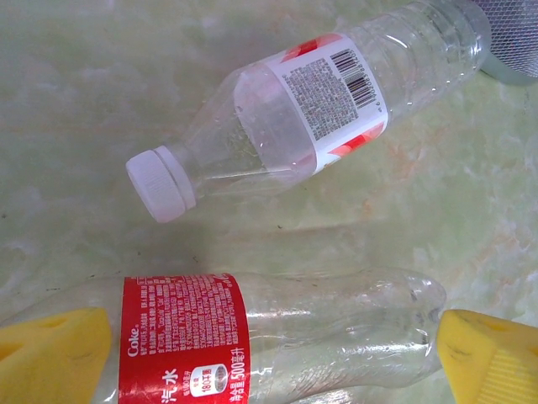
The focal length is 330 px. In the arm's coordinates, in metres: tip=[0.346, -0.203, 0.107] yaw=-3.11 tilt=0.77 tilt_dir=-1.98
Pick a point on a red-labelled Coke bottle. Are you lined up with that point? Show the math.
Red-labelled Coke bottle: pixel (252, 328)
Where the gripper would land, going straight down: (233, 291)
Offset right in the picture ≈ 0.007 m
Offset up in the picture ≈ -0.013 m
Picture right, in the arm's axes = (cos(yaw), sin(yaw)) = (cos(-3.11), sin(-3.11)) = (-1.000, -0.032)
Picture up, in the arm's axes = (-sin(yaw), cos(yaw)) = (0.032, -1.000)
Move = offset right × picture right + offset up × picture up = 0.007 × (-1.000, -0.032) + (-0.013) × (0.032, -1.000) = (-0.007, 0.013) m
Goal = tip + move = (0.346, -0.203) + (-0.007, 0.013) = (0.339, -0.190) m
Distance to move = √((-0.007)² + 0.013²) = 0.015 m
Lined up (within 0.02 m)? 0.015 < 0.02, so yes
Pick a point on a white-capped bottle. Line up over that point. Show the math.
White-capped bottle: pixel (319, 109)
Where the gripper would land, going straight down: (233, 291)
Offset right in the picture ≈ 0.035 m
Offset up in the picture ≈ 0.080 m
Picture right, in the arm's axes = (cos(yaw), sin(yaw)) = (cos(-3.11), sin(-3.11)) = (-1.000, -0.032)
Picture up, in the arm's axes = (-sin(yaw), cos(yaw)) = (0.032, -1.000)
Move = offset right × picture right + offset up × picture up = 0.035 × (-1.000, -0.032) + 0.080 × (0.032, -1.000) = (-0.032, -0.081) m
Goal = tip + move = (0.346, -0.203) + (-0.032, -0.081) = (0.314, -0.284) m
Distance to move = √((-0.032)² + (-0.081)²) = 0.087 m
Lined up already (within 0.02 m)? 0.087 ≥ 0.02, so no
